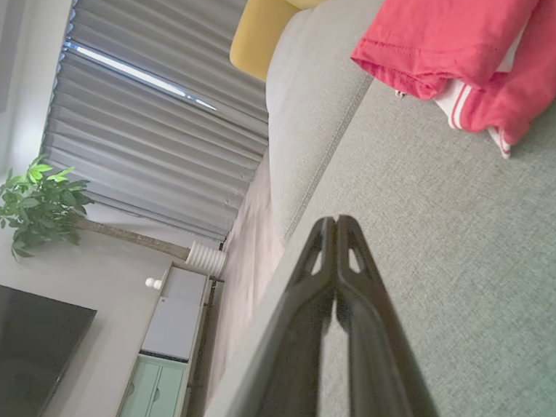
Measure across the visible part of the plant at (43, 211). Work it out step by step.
Actual size ~ 65.9 cm
Edges: (30, 164), (51, 241)
Size in the image = sqrt((51 - 30)**2 + (241 - 164)**2) = 80 px
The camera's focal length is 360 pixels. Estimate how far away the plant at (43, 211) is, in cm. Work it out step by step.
Distance from the camera = focal length * actual size / size in the image = 360 * 65.9 / 80 = 296.6 cm
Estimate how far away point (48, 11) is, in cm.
294.5
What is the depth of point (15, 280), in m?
2.60
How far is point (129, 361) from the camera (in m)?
2.50
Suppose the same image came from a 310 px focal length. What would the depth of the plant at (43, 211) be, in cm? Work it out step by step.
Distance from the camera = focal length * actual size / size in the image = 310 * 65.9 / 80 = 255.4 cm
